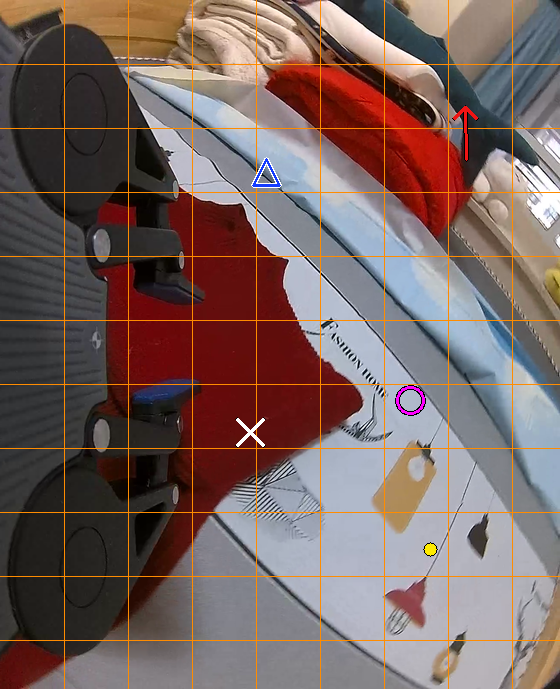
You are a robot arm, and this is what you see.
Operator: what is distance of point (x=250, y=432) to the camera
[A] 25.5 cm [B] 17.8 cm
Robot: A
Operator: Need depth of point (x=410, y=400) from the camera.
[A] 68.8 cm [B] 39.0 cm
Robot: B
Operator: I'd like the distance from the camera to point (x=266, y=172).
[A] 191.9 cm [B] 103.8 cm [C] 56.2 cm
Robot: C
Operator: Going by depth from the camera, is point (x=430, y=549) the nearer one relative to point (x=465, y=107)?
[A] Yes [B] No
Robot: A
